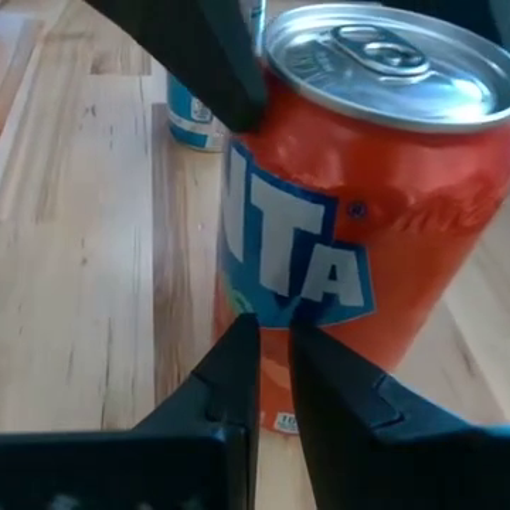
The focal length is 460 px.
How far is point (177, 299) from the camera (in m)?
0.198
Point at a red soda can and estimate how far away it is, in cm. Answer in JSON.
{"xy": [369, 176], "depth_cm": 8.2}
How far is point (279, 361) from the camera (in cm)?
11.9
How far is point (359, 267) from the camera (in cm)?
9.2
